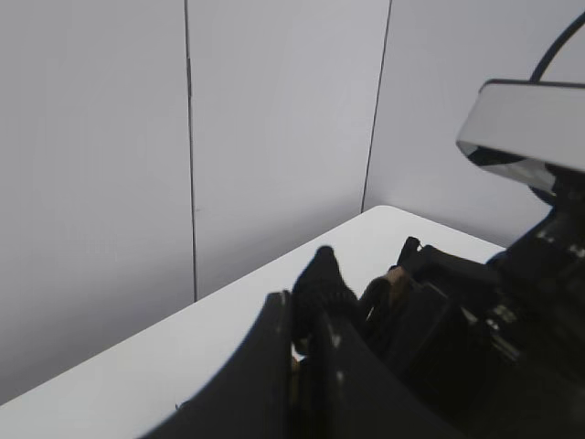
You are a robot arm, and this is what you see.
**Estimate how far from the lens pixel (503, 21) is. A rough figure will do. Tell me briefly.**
Around 75cm.

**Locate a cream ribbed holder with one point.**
The camera can't see the cream ribbed holder from here.

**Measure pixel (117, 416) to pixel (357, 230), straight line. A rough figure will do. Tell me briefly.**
Estimated: 52cm.

